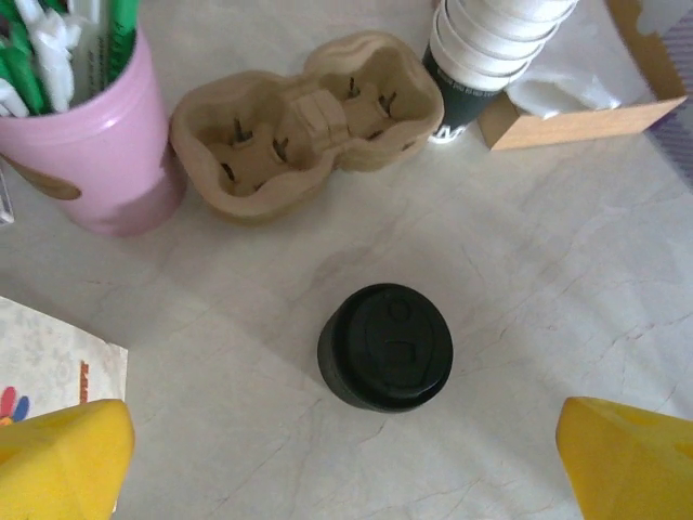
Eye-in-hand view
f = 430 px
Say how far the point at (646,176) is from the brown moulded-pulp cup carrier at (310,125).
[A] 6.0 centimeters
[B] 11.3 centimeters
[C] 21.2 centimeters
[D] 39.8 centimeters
[D]
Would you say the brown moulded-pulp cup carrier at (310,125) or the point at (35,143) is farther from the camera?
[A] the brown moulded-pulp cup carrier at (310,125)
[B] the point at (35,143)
[A]
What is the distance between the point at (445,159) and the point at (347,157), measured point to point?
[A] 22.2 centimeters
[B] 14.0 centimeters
[B]
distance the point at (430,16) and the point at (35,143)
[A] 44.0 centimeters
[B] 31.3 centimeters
[A]
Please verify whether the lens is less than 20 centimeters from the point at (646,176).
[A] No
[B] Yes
[A]
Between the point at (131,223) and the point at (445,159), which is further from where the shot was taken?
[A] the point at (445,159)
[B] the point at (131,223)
[A]
